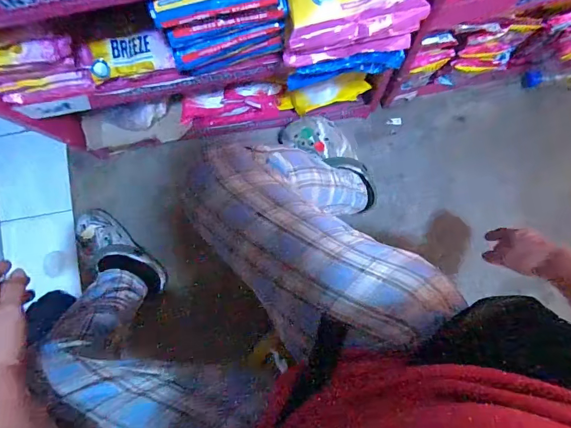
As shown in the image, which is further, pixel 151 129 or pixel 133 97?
pixel 151 129

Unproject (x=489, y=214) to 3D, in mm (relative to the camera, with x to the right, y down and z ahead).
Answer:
(416, 1, 797)

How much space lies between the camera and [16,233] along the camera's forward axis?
0.86 metres

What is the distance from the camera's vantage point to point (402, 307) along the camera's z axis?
1.232 feet

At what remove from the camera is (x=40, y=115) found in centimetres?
66.1

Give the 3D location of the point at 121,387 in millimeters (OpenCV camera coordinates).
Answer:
(-178, 188, 423)

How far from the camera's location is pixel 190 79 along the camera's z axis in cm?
60.2

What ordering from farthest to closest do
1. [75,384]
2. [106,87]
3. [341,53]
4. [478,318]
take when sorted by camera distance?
[106,87]
[341,53]
[75,384]
[478,318]

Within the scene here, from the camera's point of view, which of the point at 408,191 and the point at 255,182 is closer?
the point at 255,182

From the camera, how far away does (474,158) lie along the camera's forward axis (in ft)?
2.64

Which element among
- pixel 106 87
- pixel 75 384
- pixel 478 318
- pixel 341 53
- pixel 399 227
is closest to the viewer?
pixel 478 318

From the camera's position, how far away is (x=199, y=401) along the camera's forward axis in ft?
1.44

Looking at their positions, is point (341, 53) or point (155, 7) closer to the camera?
point (155, 7)

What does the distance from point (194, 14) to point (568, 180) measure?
772mm

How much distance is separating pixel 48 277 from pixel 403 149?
793 millimetres

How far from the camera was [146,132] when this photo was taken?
0.81m

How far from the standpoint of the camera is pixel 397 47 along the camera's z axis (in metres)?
0.49

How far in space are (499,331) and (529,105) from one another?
0.62 metres

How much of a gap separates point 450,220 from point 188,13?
0.63 meters

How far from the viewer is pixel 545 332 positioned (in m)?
0.34

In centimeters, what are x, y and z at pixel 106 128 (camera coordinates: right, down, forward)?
(-36.2, -17.4, 79.0)

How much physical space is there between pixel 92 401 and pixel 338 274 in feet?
0.93

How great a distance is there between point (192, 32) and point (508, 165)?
0.67 meters
